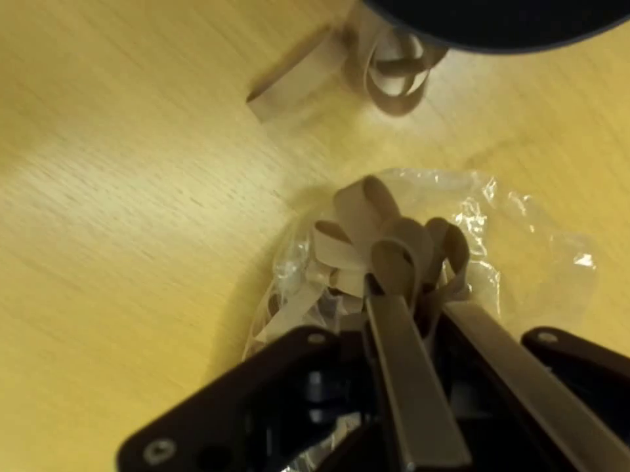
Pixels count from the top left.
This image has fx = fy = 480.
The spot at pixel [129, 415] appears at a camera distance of 36 cm.
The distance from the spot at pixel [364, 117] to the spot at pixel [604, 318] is 22 cm.
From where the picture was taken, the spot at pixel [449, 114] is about 25 cm away.
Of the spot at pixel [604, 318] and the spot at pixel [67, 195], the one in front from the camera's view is the spot at pixel [67, 195].
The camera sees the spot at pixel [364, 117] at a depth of 25 cm.
